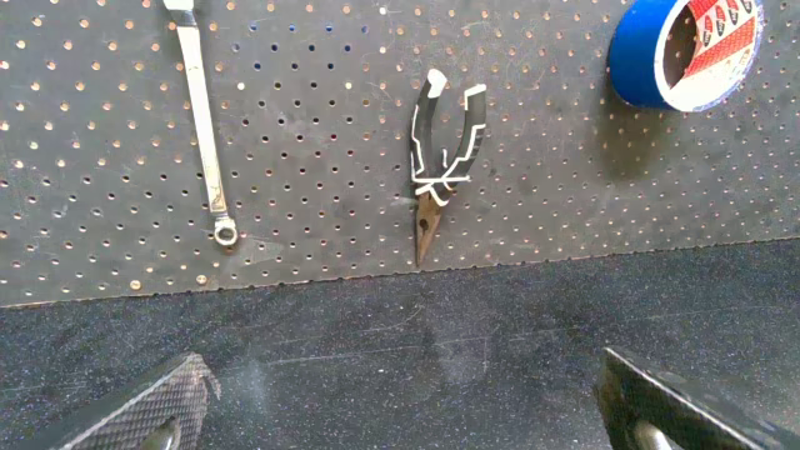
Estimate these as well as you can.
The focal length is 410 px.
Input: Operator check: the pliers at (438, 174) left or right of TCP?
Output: Right.
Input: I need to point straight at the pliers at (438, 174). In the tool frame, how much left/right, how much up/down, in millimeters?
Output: 22 mm right, 36 mm down.
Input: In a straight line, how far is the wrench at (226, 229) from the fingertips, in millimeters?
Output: 275 mm.
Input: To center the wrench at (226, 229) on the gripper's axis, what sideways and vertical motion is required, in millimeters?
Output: 150 mm left, 77 mm down.
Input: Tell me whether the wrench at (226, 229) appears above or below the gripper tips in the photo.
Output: Above.
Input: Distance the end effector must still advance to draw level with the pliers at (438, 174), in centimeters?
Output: 24.7 cm.
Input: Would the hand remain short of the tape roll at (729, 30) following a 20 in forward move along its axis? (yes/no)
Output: No.
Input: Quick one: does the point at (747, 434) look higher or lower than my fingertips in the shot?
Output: Lower.
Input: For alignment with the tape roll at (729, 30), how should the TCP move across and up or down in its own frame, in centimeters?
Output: 24.0 cm right, 7.1 cm up.
